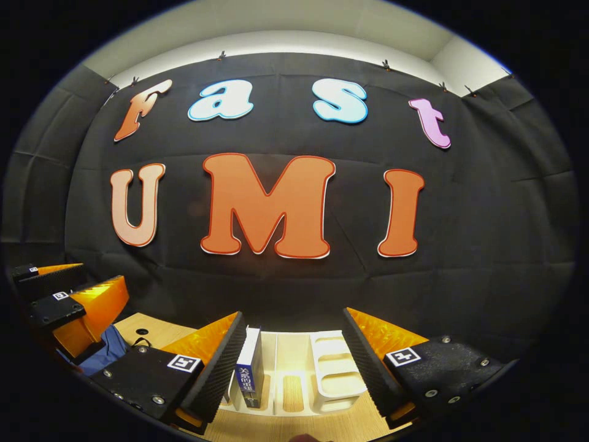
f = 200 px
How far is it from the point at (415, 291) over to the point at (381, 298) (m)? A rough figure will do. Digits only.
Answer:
0.13
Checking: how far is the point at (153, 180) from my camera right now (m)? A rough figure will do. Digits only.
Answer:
0.46
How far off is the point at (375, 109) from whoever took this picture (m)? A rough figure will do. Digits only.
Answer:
0.52
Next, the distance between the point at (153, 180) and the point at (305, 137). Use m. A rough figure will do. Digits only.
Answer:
0.47
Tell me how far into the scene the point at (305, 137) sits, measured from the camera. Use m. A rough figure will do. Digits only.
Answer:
0.50
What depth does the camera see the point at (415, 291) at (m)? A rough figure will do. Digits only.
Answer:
0.53
